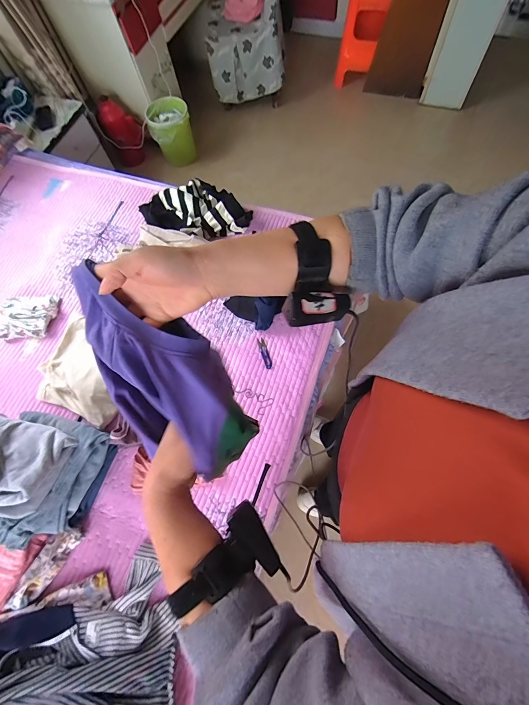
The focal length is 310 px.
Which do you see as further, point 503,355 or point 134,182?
point 134,182

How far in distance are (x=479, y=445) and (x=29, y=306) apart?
1235 mm

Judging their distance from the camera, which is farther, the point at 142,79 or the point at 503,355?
the point at 142,79

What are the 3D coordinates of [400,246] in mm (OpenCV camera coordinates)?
(126, -98, 291)

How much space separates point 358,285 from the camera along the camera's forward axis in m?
0.338

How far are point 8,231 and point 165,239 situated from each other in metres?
0.685

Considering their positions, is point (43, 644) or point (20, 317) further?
point (20, 317)

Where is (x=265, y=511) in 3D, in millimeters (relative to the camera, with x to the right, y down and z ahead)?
(2, 397, 784)

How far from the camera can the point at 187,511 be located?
12.40 inches

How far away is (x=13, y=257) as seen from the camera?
1.159 metres

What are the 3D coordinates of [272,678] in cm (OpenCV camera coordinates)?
(0.6, 24.5, 23.6)

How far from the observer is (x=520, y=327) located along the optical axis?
19.8cm

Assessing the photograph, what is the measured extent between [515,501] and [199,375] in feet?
0.866

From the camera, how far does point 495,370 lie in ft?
0.637

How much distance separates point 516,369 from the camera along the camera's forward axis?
0.607ft

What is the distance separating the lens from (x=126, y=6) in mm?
1410

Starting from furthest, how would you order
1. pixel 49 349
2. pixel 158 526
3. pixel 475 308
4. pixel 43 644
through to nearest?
pixel 49 349, pixel 43 644, pixel 158 526, pixel 475 308

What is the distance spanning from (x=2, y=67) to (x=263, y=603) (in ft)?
7.605

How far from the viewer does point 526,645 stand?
5.47 inches

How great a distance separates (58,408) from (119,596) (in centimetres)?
51.1

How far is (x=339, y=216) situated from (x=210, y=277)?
0.146 meters

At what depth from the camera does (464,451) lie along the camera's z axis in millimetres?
194

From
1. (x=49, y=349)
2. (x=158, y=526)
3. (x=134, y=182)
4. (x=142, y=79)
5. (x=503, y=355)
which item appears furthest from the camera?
(x=142, y=79)
